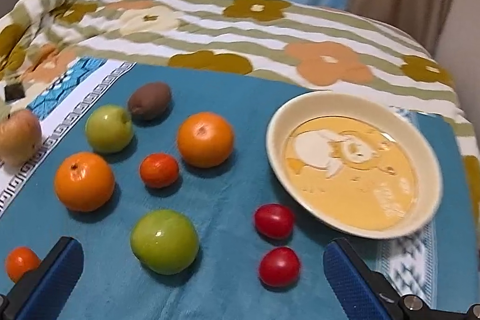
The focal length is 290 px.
How wide must the gripper open to fit around the orange at (204,134) in cm? A rough figure will do. Return JSON.
Answer: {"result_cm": 6}
Is the green apple at (163,239)'s width under 10 cm? Return JSON.
Answer: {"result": true}
What's the length of the vector from the orange at (204,134) to the green apple at (163,239) in cm? A rough figure will do. Return JSON.
Answer: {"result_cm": 11}
What's the z-distance of the orange at (204,134) from the camera in cm? A rough figure will do. Return JSON.
Answer: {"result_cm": 27}
